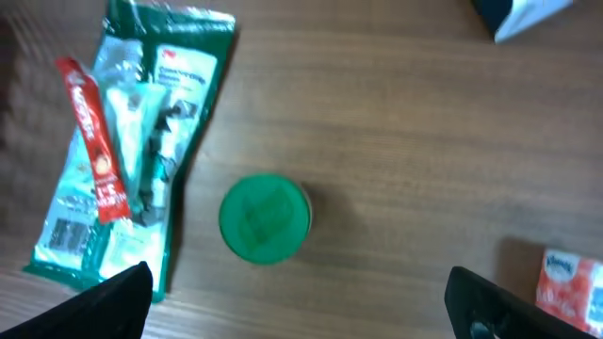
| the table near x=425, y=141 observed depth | 29.5 centimeters. |
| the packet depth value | 27.8 centimeters. |
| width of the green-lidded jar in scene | 6.5 centimeters. |
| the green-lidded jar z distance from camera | 21.8 centimeters. |
